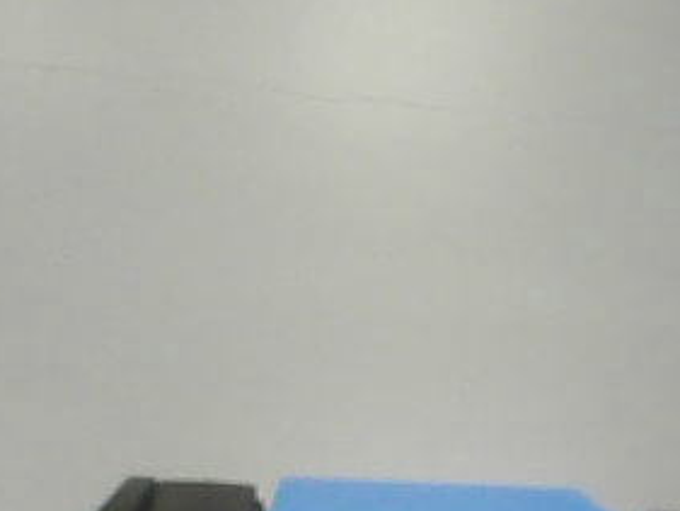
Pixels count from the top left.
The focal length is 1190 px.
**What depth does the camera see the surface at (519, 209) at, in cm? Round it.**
166

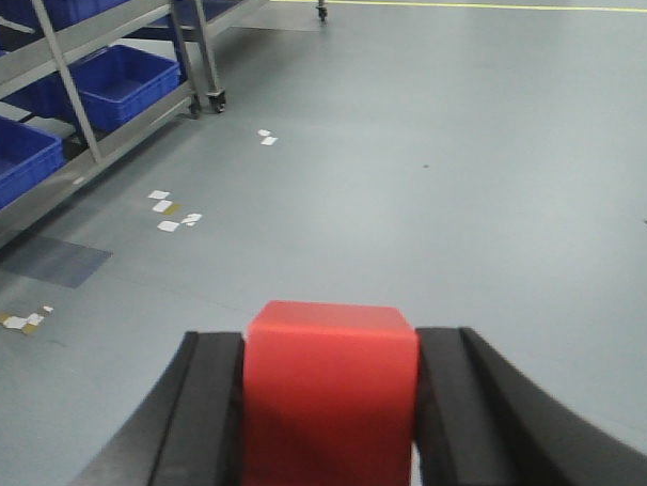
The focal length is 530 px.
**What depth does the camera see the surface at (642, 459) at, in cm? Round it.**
7

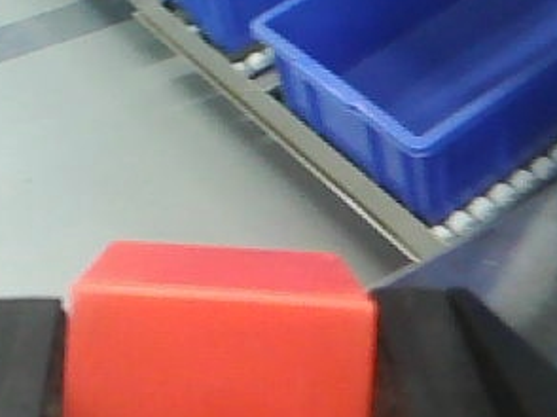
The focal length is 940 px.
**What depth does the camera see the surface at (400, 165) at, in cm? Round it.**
113

